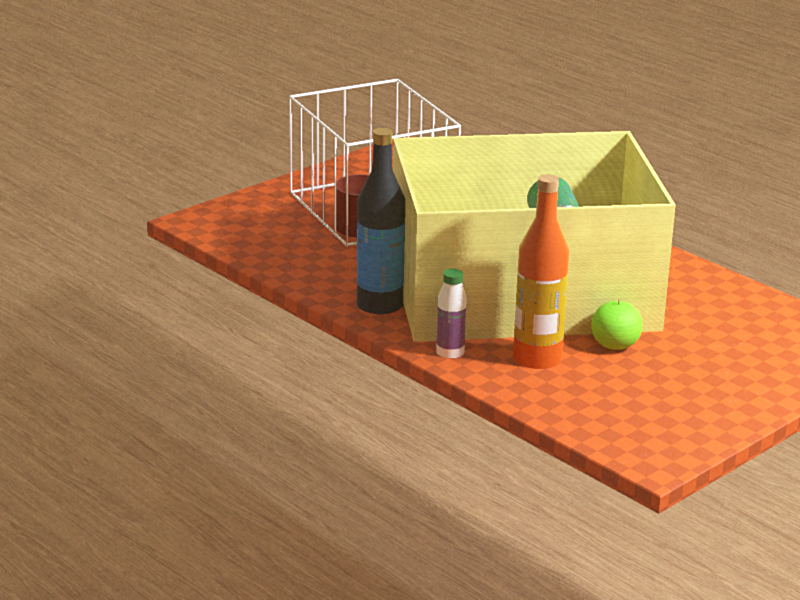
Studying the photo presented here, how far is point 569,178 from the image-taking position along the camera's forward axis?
3.07 metres

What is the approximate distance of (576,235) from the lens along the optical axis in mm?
2785

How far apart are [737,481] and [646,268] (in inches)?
47.99

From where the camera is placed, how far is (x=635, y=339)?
2.80 m

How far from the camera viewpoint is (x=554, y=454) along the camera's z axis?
2596mm

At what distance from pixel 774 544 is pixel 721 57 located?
2944 millimetres

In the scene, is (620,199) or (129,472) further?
(129,472)

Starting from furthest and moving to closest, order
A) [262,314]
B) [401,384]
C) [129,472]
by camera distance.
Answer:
[262,314] → [401,384] → [129,472]

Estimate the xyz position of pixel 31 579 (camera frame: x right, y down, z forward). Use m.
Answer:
(-0.722, 0.548, 3.549)

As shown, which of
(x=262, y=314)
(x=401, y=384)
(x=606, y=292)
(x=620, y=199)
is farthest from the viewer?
(x=262, y=314)

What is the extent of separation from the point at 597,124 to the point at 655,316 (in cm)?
292.1

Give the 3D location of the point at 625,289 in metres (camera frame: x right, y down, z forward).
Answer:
(0.353, -0.016, 2.839)

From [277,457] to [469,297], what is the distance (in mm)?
1256

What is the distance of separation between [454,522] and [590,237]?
44.33 inches

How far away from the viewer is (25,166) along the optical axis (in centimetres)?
534.0

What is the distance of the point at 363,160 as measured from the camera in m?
3.47

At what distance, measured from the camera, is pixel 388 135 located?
2799mm

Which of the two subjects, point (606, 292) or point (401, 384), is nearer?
point (606, 292)

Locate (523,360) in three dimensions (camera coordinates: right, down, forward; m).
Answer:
(0.189, 0.092, 2.769)

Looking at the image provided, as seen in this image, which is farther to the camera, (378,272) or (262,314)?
(262,314)

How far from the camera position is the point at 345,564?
361.3 centimetres

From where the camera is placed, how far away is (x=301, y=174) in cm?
326.0

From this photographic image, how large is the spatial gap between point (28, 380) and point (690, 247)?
6.020 feet
